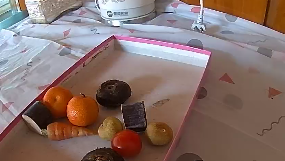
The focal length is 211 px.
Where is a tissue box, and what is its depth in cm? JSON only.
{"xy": [54, 0], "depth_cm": 55.3}
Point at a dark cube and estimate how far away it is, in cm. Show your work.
Pixel: (134, 115)
Edge pixels: (123, 119), (146, 116)
Span in the image = √((146 − 123)² + (119 − 116)²) = 23 px
Real span ≈ 2.4 cm
Distance = focal length × real span / span in the image = 211 × 2.4 / 23 = 22.0 cm
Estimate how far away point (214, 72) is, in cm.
33.1
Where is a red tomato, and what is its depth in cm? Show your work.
Pixel: (127, 143)
Edge pixels: (115, 134), (139, 152)
Span in the image = √((139 − 115)² + (152 − 134)²) = 30 px
Real span ≈ 3.1 cm
Distance = focal length × real span / span in the image = 211 × 3.1 / 30 = 21.8 cm
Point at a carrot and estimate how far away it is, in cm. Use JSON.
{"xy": [64, 132], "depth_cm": 22.7}
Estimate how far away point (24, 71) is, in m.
0.36
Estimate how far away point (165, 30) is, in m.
0.40
